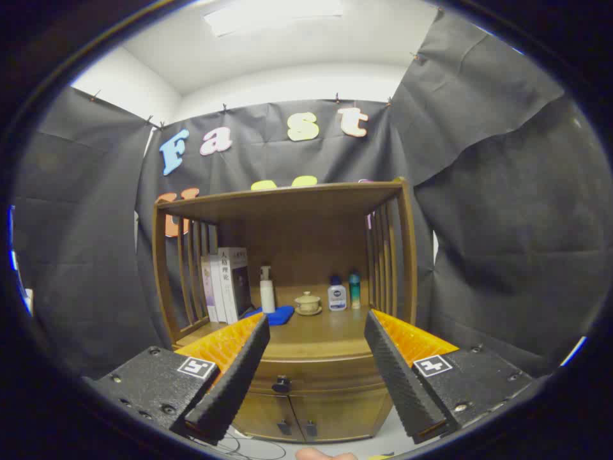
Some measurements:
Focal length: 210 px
In terms of depth, which comes first from the camera: the cabinet at pixel <299, 358> or the cup at pixel <308, 302>? Reply in plain English.
The cabinet is closest.
The books at pixel <226, 284>: more than 90 centimetres from the lens or not? Write 1 for yes and 0 for no.
0
Give the depth of the blue cloth at pixel <273, 318> relative to the camera. Reply in plain English.
Maybe 56.3 centimetres.
How far back from the lens is the bottles at pixel <337, 295>? Reply in plain English.
Its depth is about 64.7 centimetres.
Estimate the distance between the camera and pixel <224, 124>. Reply in plain English.
Depth: 115.7 centimetres.
More than 280 centimetres between the camera and pixel <368, 145>? Write 1 for yes and 0 for no.
0
Compare the depth of the drawer at pixel <312, 381> and pixel <422, 136>; which is closer to the camera? Reply in plain English.
Closer: the drawer at pixel <312, 381>
